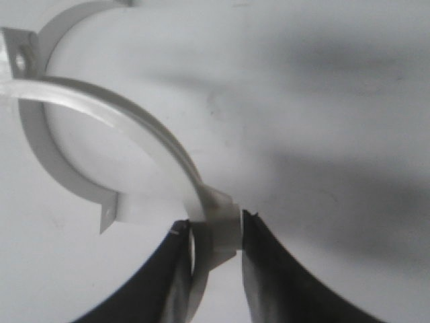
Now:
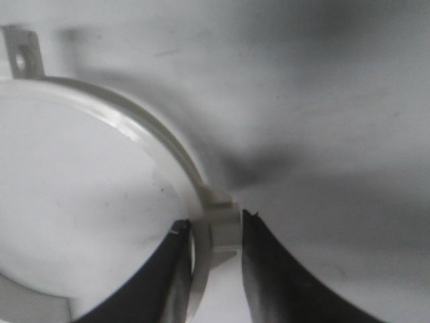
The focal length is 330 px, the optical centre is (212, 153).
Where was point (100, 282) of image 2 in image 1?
[146, 184]
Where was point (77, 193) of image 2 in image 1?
[145, 107]
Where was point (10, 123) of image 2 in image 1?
[108, 43]
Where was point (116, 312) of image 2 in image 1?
on the gripper
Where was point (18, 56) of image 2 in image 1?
moved
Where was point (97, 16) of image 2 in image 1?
out of view
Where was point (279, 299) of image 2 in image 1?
on the gripper
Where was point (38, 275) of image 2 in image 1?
[99, 169]
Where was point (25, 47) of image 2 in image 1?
moved
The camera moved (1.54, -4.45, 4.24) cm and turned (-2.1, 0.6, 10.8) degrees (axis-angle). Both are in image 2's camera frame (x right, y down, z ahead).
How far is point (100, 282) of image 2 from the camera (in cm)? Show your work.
Match in image 1: (146, 184)
Lens distortion: small
With the camera's turn undone = (146, 184) rotated by (2.1, -0.6, -10.8) degrees = (148, 184)
Disparity in y = 184 - 282 = -98 px
Pixels from centre = 184 - 153 = 31 px
Depth = (focal length · move down - pixels from centre · move ahead) / disparity = (330 · (-4.45) - 31 · 4.24) / (-98) = (-1468.5 - 131.44) / (-98) = -1599.94 / (-98) = 16.3 cm
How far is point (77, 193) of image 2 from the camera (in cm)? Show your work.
Match in image 1: (145, 107)
Lens distortion: small
With the camera's turn undone = (145, 107) rotated by (2.1, -0.6, -10.8) degrees = (132, 108)
Disparity in y = 108 - 193 = -85 px
Pixels from centre = 108 - 153 = -45 px
Depth = (focal length · move down - pixels from centre · move ahead) / disparity = (330 · (-4.45) - (-45) · 4.24) / (-85) = (-1468.5 - (-190.8)) / (-85) = -1277.7 / (-85) = 15.0 cm
